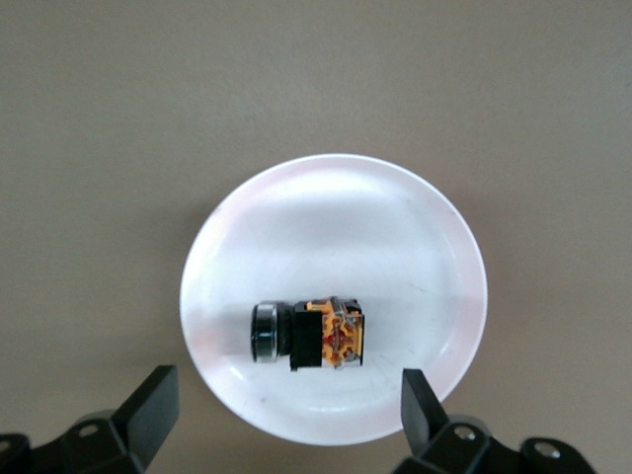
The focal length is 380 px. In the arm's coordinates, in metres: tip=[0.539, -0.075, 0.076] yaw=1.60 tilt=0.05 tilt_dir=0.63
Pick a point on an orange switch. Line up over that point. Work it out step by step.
Orange switch: at (311, 333)
Where the gripper would land: (295, 326)
Gap right in the image ~ 0.009 m
Gap up in the image ~ -0.004 m
Image right, in the arm's axes = (cos(yaw), sin(yaw)) = (cos(1.60), sin(1.60)) = (-0.029, 1.000)
Image up, in the arm's axes = (-sin(yaw), cos(yaw)) = (-1.000, -0.029)
Move = gap right * image right + gap up * image up = 0.009 * (-0.029, 1.000) + (-0.004) * (-1.000, -0.029) = (0.004, 0.009) m
Target = tip + move = (0.539, -0.075) + (0.004, 0.009) = (0.543, -0.066) m
Length of the move = sqrt(0.004**2 + 0.009**2) = 0.010 m
Lined up already (within 0.02 m)? 0.010 < 0.02, so yes
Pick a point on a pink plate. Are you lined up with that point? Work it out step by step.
Pink plate: at (336, 222)
Where the gripper would land: (295, 326)
Gap right in the image ~ 0.026 m
Gap up in the image ~ 0.056 m
Image right, in the arm's axes = (cos(yaw), sin(yaw)) = (cos(1.60), sin(1.60)) = (-0.029, 1.000)
Image up, in the arm's axes = (-sin(yaw), cos(yaw)) = (-1.000, -0.029)
Move = gap right * image right + gap up * image up = 0.026 * (-0.029, 1.000) + 0.056 * (-1.000, -0.029) = (-0.057, 0.024) m
Target = tip + move = (0.539, -0.075) + (-0.057, 0.024) = (0.482, -0.051) m
Length of the move = sqrt((-0.057)**2 + 0.024**2) = 0.062 m
Lined up (within 0.02 m)? 0.062 >= 0.02, so no
